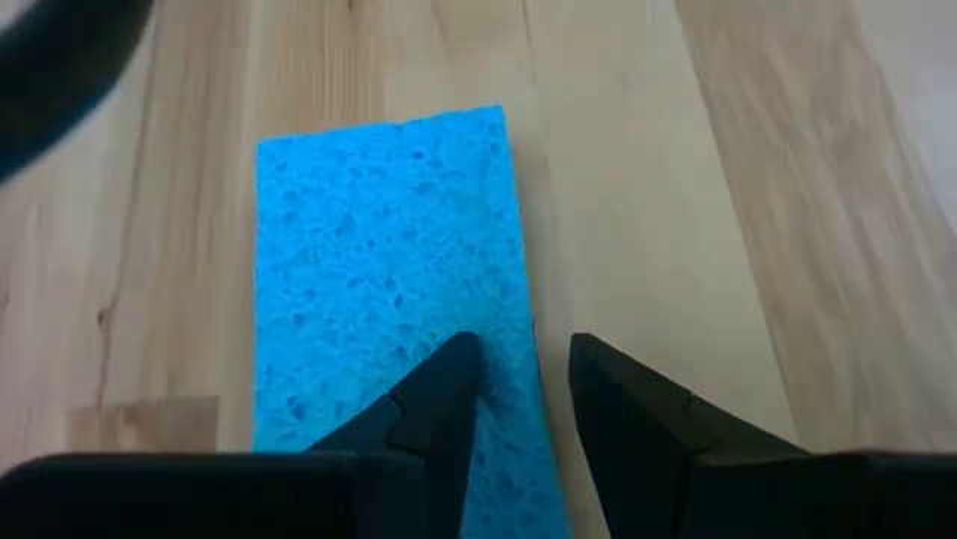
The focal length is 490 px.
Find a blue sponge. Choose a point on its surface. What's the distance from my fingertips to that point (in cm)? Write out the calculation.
Where the fingertips would meet: pixel (526, 358), depth ≈ 11.0 cm
Blue sponge: pixel (391, 253), depth ≈ 9.8 cm
Forward = object depth - fingertip depth = 9.8 - 11.0 = -1.2 cm
Right of the fingertips ≈ -2.9 cm
Down from the fingertips ≈ -2.3 cm
Distance = √(forward² + right² + down²) = √((-1.2)² + (-2.9)² + (-2.3)²) = 3.9 cm
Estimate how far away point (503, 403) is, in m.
0.090
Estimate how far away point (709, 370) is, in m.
0.094
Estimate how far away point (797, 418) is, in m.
0.090
